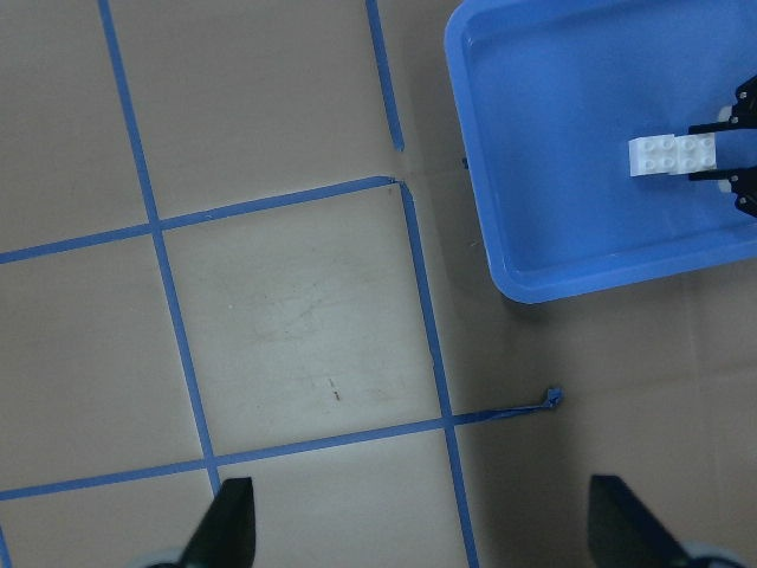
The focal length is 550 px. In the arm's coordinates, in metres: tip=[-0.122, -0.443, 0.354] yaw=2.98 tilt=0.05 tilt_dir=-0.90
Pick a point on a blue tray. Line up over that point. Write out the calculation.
Blue tray: pixel (561, 79)
Spot straight below the gripper: (412, 315)
Offset right in the image: about 0.137 m
Offset up in the image: about 0.211 m
Image right, in the arm's axes = (cos(yaw), sin(yaw)) = (cos(2.98), sin(2.98)) = (-0.987, 0.161)
Image up, in the arm's axes = (-sin(yaw), cos(yaw)) = (-0.161, -0.987)
Move = offset right * image right + offset up * image up = 0.137 * (-0.987, 0.161) + 0.211 * (-0.161, -0.987) = (-0.169, -0.186) m
Target = tip + move = (-0.122, -0.443) + (-0.169, -0.186) = (-0.291, -0.629) m
Length of the move = sqrt((-0.169)^2 + (-0.186)^2) = 0.251 m
Lined up before the move (within 0.02 m)? 0.251 >= 0.02, so no
